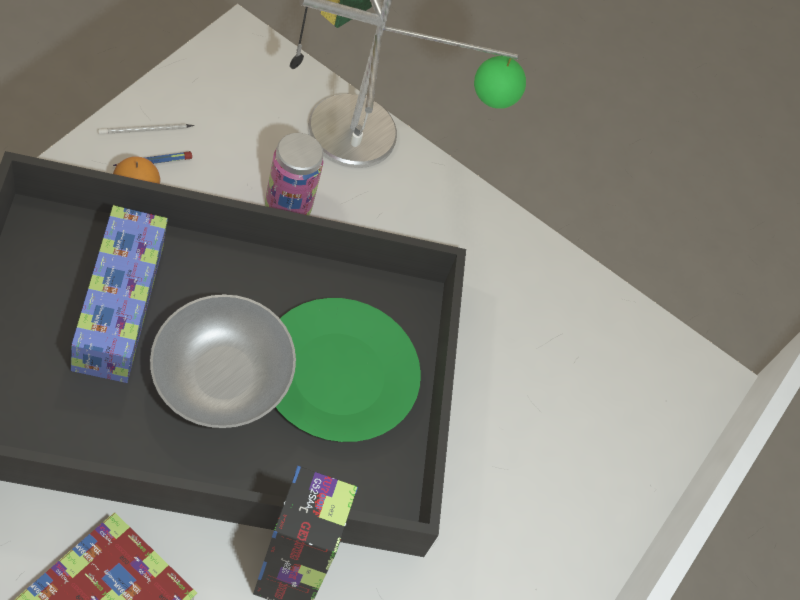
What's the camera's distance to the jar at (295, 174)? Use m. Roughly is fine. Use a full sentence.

From where the picture was taken, the jar at (295, 174) is about 1.5 m away.

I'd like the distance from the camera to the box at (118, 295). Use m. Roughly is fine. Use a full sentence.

The camera sees the box at (118, 295) at a depth of 1.4 m.

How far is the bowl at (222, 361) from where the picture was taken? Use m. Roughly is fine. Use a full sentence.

The distance from the camera to the bowl at (222, 361) is 1.5 m.

